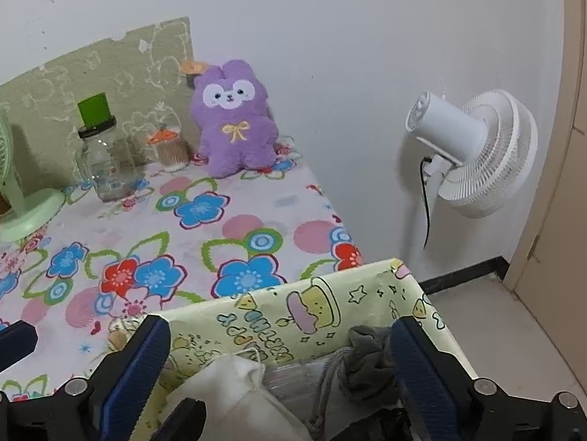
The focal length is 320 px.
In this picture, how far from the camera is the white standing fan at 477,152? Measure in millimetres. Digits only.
549
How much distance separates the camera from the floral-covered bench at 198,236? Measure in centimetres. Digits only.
41.9
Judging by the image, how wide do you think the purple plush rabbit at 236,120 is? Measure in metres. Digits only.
0.132
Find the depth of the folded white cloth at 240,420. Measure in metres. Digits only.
0.171
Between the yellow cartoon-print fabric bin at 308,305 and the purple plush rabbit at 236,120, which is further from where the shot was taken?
purple plush rabbit
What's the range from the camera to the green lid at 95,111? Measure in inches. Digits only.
17.5
